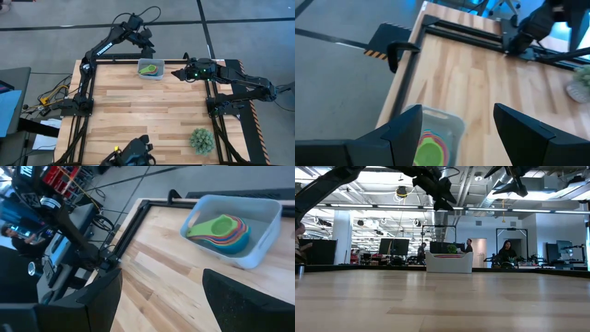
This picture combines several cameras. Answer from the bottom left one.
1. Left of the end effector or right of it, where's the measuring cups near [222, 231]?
right
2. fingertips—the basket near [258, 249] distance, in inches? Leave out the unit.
10.8
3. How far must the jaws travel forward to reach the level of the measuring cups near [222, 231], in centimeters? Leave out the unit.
24.6
